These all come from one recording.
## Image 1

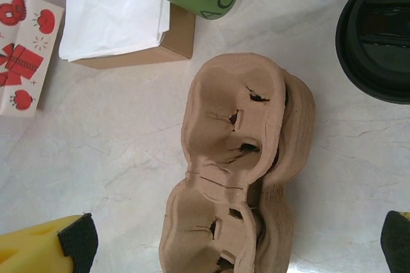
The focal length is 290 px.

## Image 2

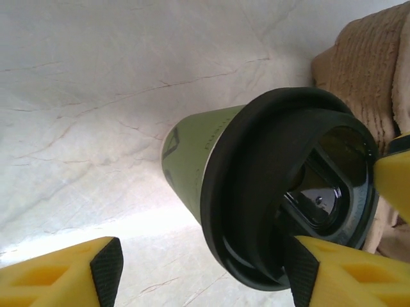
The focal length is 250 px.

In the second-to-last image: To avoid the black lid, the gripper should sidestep left.
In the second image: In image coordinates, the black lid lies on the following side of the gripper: right.
